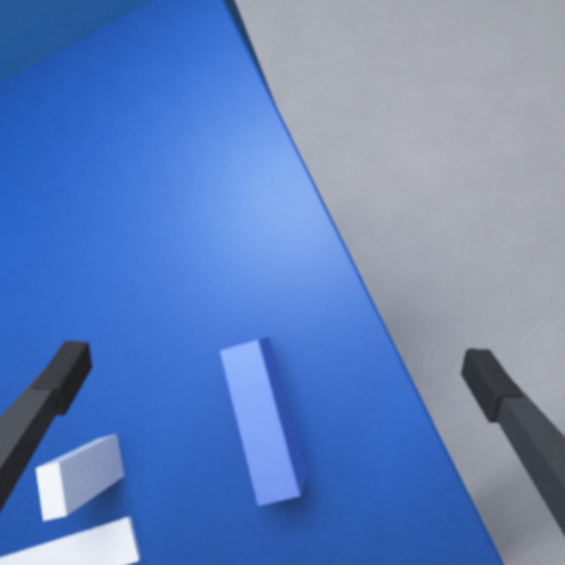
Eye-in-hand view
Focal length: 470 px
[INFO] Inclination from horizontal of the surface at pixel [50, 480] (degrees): 0
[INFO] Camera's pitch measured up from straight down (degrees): 10
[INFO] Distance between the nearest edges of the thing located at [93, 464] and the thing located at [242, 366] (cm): 9.0
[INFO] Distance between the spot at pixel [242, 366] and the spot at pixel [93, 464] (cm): 10.6
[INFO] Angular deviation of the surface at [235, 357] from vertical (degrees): 90
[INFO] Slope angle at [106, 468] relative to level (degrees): 90
